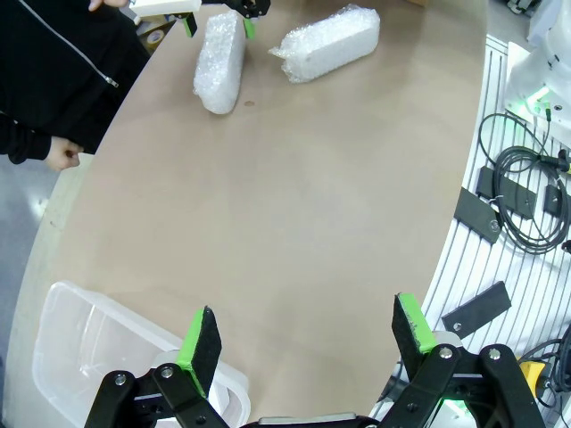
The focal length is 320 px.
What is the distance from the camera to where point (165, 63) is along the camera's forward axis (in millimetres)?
533

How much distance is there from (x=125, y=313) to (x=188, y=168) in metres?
0.240

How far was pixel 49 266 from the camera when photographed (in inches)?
56.88

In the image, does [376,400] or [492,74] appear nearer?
[376,400]

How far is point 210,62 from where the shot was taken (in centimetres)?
42.9

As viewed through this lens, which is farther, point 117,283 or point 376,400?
point 117,283

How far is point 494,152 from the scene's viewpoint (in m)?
0.585

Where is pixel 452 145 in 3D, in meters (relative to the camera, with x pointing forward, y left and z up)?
(0.453, -0.264, 0.113)

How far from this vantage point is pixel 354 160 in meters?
0.465

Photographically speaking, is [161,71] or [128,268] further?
[161,71]

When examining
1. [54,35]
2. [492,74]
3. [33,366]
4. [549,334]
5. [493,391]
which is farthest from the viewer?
[492,74]

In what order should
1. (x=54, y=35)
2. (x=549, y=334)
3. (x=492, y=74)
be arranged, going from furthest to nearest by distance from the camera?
1. (x=492, y=74)
2. (x=549, y=334)
3. (x=54, y=35)

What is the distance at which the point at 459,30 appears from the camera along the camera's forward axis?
487 mm

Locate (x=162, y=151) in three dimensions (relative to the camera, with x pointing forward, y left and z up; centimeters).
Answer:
(49.9, 20.1, 11.0)

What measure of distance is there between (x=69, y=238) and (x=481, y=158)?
82.4cm

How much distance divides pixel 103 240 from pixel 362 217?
41.7 centimetres

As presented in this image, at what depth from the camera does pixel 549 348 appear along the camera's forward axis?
0.491 metres

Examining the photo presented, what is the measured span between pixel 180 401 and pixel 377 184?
16.65 inches

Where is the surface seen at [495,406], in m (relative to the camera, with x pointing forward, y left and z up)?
(0.072, -0.065, -0.058)

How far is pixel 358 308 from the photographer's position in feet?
1.407

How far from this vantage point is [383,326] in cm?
42.1

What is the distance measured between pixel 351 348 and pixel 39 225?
1869mm

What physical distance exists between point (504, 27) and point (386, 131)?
5.678 feet
